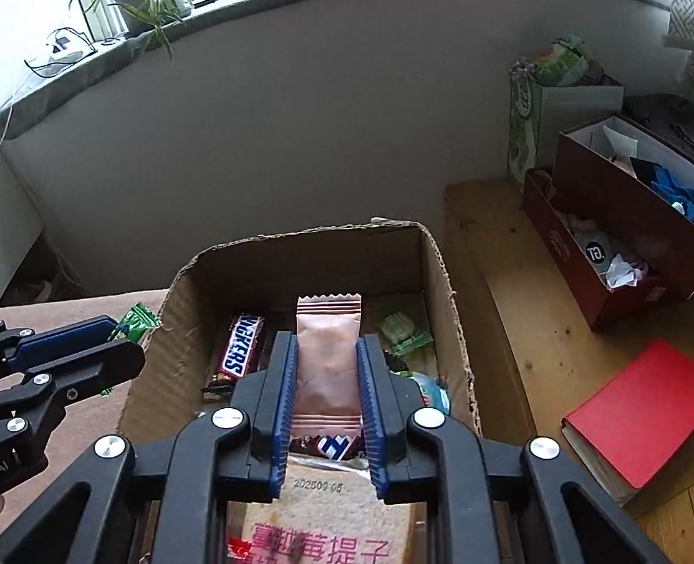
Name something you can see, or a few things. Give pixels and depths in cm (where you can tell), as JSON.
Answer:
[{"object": "red book", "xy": [644, 409]}, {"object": "pink snack packet", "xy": [328, 359], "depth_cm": 12.6}, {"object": "dark red open box", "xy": [631, 228], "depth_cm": 44.5}, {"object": "grey wall", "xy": [289, 116], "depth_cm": 63.3}]

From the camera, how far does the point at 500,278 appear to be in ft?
1.930

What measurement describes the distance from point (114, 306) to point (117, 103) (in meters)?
0.476

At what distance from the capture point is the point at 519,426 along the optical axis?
0.458 metres

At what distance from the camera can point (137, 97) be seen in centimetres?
56.6

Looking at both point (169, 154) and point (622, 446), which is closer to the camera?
point (622, 446)

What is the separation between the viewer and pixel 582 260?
48.6cm

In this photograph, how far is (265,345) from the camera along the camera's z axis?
0.254m

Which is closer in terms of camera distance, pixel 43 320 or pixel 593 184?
pixel 43 320

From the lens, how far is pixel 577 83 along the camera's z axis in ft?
1.665

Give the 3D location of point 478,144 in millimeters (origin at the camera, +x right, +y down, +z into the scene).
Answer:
(268, -270, 707)

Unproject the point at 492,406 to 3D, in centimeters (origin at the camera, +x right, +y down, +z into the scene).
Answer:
(23.1, 19.9, 55.8)

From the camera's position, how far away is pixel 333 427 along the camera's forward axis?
0.123 m

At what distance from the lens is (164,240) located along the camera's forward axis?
818mm

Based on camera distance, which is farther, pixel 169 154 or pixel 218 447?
pixel 169 154

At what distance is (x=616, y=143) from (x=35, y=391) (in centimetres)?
73.3

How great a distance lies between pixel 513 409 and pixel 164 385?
456mm

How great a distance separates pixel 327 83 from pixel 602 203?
49.3 cm
